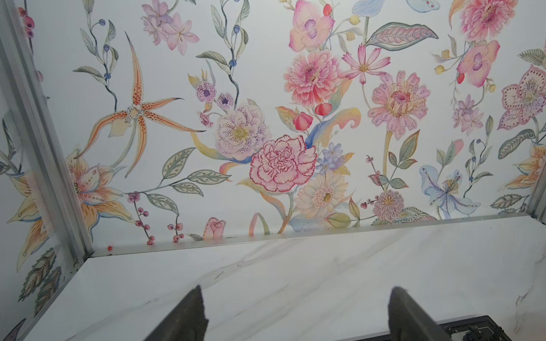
- Relative to the camera, is the spot at (396, 15) nearer than the spot at (454, 120)? (Y/N)
- Y
- What's the range from the camera to the spot at (439, 253)?
- 52.4 centimeters
- What's the distance between the spot at (396, 15) and the spot at (454, 120)?
- 28.9 centimeters
- Let me know the depth of the spot at (173, 286).
- 48.1 centimeters
- Camera distance of the spot at (392, 102)?
- 54.9 centimeters
- Give the 3D distance separating the spot at (439, 253) and the spot at (191, 205).
- 56.9 centimeters
